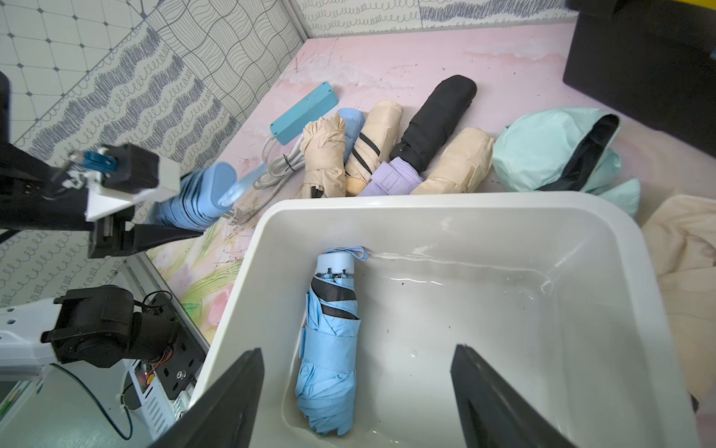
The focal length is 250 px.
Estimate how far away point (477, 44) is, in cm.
46.6
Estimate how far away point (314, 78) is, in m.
0.641
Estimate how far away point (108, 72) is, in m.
0.500
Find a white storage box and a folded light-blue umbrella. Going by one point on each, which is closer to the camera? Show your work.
White storage box: at (426, 199), depth ~ 19.9 cm
Folded light-blue umbrella: at (328, 349), depth ~ 26.2 cm
Depths: 19.9 < 26.2
Closer: white storage box
